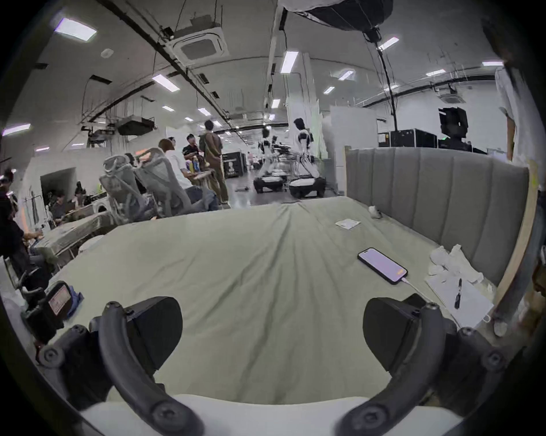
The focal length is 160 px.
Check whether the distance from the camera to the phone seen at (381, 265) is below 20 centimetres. no
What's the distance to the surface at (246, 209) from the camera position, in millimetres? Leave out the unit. 1047
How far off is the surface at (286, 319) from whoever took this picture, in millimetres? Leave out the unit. 299
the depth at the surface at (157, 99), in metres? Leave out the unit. 4.459
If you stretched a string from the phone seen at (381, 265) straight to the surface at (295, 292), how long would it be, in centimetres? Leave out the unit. 26.5
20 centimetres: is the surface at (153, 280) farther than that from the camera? yes
